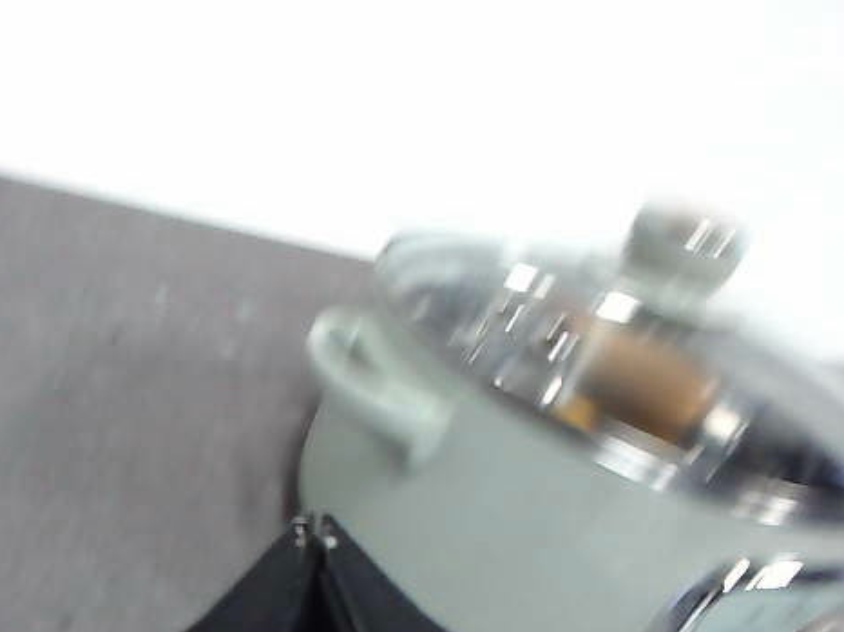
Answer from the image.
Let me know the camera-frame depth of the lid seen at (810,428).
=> Depth: 398mm.
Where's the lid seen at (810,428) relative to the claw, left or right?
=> Right, I think.
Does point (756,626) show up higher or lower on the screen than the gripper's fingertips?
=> In the photo, point (756,626) appears lower than the gripper's fingertips.
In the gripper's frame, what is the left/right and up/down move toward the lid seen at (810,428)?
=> Move the gripper 239mm to the right and 91mm down.
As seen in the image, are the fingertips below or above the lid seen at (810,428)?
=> In the image, the fingertips are below the lid seen at (810,428).
